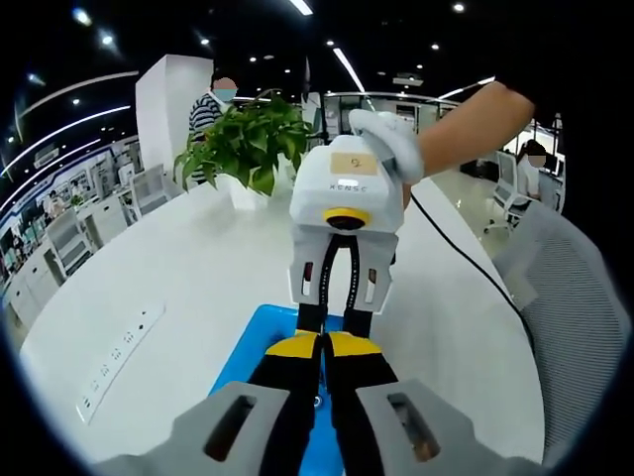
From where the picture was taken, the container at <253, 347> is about 19.2cm away.
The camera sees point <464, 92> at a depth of 360.9cm.
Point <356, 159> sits 10.7cm from the camera.
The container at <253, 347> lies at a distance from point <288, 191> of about 60.2cm.
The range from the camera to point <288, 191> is 72.2cm.
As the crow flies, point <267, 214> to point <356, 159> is 48.5cm.
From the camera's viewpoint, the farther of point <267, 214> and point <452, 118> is point <267, 214>.
